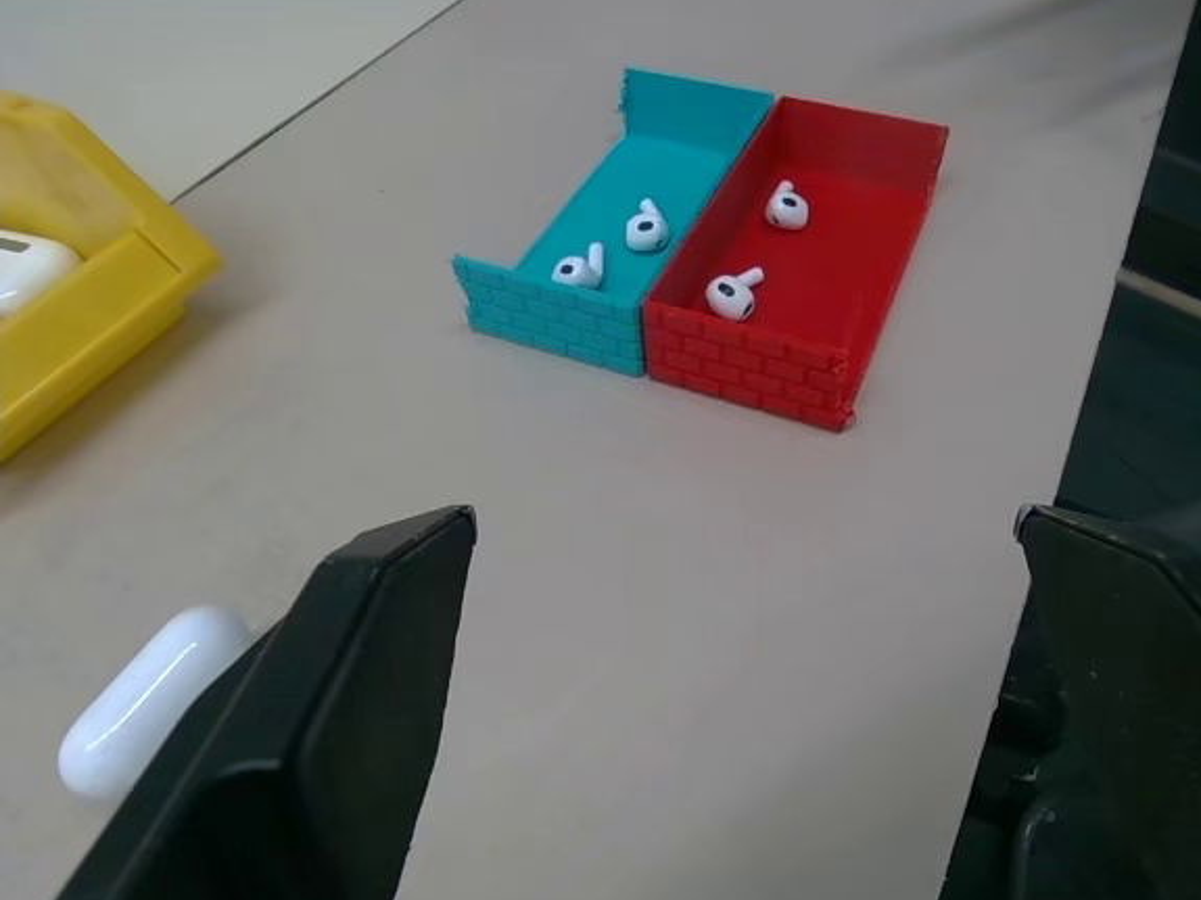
Query: Provide the 3D position vector of the earbud in the camera's frame, axes x right, y down, z forward, in centimeters.
Result: [2.2, -6.9, 29.3]
